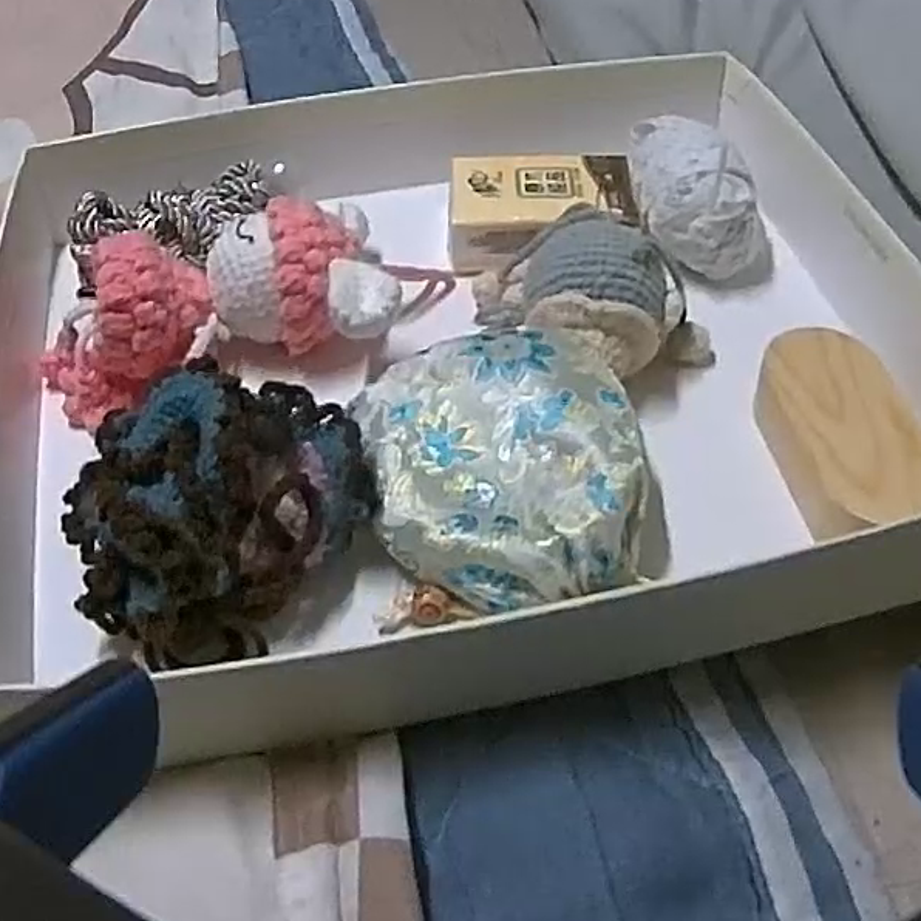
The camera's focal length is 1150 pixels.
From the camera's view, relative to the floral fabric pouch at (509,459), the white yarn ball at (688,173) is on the right.
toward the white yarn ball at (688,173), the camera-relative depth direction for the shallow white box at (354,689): farther
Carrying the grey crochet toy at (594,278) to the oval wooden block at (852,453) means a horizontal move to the right in the frame.
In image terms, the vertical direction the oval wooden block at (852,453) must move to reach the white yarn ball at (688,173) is up.
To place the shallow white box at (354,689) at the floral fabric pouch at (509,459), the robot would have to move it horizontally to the right in the image.
